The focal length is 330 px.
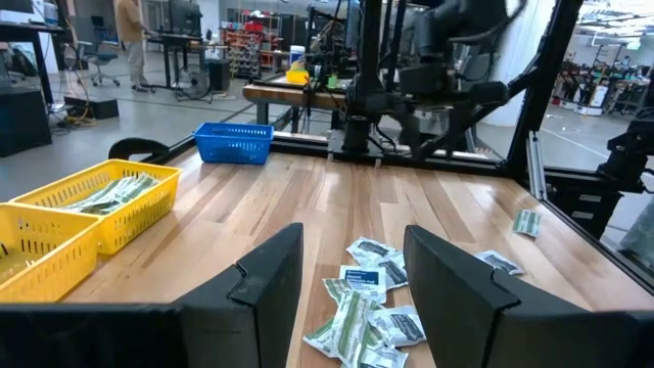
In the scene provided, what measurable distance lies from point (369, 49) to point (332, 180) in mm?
279

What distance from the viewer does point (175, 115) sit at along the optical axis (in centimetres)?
365.6

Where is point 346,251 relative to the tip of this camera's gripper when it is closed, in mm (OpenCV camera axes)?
(13, 62, 314)

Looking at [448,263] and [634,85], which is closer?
[448,263]

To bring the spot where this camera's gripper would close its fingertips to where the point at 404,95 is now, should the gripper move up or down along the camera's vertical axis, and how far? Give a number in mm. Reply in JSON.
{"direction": "up", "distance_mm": 148}

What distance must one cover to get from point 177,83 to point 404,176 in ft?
13.96

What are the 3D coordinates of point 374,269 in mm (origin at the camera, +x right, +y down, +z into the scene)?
(53, 95, 388)

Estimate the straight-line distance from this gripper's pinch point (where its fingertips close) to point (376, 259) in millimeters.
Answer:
312

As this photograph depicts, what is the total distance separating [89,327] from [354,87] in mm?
700

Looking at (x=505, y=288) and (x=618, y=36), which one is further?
(x=618, y=36)

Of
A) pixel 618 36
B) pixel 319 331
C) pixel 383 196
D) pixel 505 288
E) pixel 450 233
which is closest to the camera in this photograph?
pixel 505 288

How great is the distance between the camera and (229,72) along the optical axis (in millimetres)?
4055

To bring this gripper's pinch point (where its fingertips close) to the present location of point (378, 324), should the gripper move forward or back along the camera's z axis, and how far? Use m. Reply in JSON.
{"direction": "forward", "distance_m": 0.200}

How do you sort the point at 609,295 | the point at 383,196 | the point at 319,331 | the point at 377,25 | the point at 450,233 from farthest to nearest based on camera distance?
the point at 377,25
the point at 383,196
the point at 450,233
the point at 609,295
the point at 319,331

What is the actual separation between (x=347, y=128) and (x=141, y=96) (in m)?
4.18

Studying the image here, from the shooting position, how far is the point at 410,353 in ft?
0.94

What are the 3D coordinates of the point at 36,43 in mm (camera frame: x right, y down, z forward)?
(-2747, -1358, 3086)

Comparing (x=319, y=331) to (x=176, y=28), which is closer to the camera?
(x=319, y=331)

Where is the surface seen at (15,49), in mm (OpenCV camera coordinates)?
(-2915, -1290, 3066)

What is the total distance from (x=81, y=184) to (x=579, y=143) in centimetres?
377.2

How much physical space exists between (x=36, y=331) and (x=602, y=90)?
5002mm

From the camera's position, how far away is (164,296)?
32.3 cm

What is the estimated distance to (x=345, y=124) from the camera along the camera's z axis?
0.74 metres

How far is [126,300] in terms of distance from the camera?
1.035 feet

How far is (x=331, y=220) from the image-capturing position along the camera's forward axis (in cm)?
49.9

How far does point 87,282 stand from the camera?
1.084 feet

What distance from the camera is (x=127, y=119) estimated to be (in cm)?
345.2
